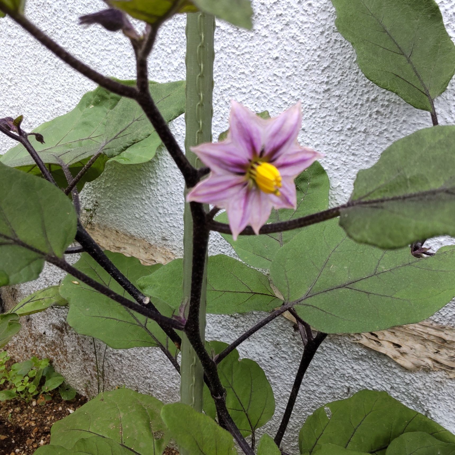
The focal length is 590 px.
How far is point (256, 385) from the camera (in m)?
0.417
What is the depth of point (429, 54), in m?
0.331
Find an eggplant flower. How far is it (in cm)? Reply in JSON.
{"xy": [253, 166], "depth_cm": 22.0}
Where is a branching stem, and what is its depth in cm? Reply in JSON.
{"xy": [298, 382], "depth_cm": 38.1}
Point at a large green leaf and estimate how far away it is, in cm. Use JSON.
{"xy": [219, 287], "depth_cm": 36.4}
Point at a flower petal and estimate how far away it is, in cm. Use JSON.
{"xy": [217, 189], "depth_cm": 21.5}
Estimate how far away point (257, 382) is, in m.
0.417
